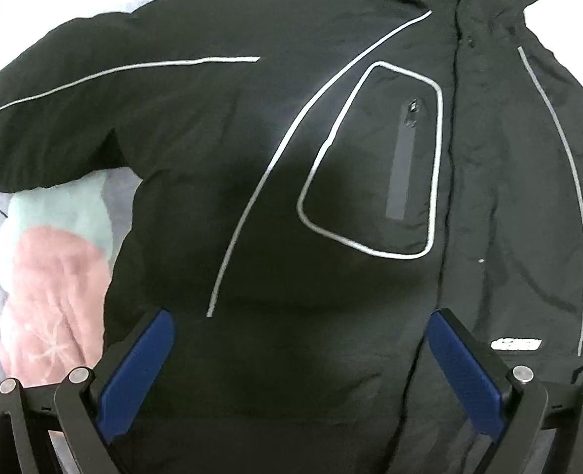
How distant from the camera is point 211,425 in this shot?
0.218 metres

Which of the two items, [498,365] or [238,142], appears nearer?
[498,365]

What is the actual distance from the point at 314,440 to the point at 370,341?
102 mm

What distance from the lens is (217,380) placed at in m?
0.223

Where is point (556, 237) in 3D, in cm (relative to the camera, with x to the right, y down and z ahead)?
(27.8, 0.4, 23.0)

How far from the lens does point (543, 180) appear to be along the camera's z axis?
23.3cm

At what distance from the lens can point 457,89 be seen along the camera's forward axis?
24.0 cm

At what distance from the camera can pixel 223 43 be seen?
0.730 ft

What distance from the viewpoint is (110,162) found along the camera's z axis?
229 millimetres

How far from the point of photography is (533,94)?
235 mm

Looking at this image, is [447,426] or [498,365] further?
[447,426]

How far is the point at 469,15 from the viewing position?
0.761 feet

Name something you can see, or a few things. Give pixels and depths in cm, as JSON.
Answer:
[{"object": "black jacket", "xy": [305, 170], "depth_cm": 23.1}]

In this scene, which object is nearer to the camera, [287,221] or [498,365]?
[498,365]

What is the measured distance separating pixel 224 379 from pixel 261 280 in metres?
0.089

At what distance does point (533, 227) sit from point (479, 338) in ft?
0.404

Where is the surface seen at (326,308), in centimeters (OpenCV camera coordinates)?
(2.6, 5.5, 22.8)

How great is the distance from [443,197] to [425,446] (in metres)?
0.233
